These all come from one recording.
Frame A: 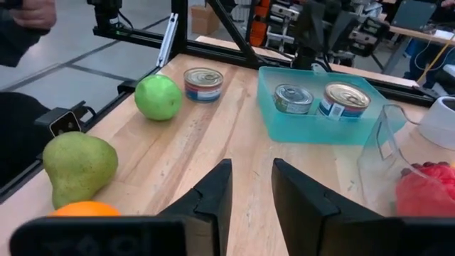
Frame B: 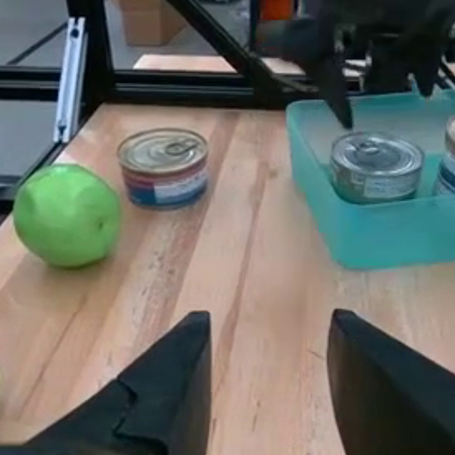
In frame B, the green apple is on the left.
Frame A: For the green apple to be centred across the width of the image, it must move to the right.
